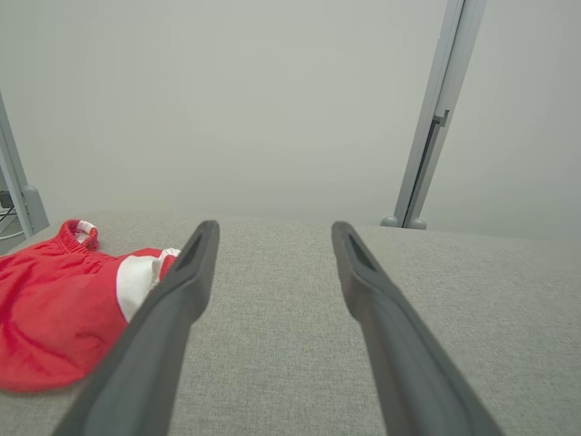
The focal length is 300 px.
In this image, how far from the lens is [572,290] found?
1.092 feet

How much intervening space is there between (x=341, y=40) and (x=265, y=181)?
34.6cm

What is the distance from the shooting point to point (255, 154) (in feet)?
2.289

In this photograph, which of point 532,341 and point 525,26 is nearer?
point 532,341

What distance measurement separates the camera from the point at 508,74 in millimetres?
586

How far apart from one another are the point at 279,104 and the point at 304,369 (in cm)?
55.0

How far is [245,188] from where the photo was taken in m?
0.741

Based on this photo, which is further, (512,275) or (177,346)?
(512,275)

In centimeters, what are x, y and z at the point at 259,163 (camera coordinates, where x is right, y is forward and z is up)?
(-7.2, 70.8, 13.1)

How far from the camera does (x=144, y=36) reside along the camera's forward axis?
0.589 meters

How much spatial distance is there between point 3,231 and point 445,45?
1.451 m

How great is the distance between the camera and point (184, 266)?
83 millimetres

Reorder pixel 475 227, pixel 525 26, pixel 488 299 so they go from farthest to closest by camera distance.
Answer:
pixel 475 227, pixel 525 26, pixel 488 299

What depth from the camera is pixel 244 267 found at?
334 mm

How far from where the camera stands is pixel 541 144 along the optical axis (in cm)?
64.5

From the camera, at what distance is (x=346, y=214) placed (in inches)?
29.74

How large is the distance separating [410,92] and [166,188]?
61.8cm

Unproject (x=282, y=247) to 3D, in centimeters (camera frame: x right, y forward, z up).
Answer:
(-0.9, 37.9, -3.8)

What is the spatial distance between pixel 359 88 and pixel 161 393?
0.658m

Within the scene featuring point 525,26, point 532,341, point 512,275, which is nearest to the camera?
point 532,341

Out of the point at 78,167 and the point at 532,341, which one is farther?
the point at 78,167

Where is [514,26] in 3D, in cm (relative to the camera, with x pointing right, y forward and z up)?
(43.2, 54.6, 37.0)

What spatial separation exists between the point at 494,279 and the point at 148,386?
390 millimetres
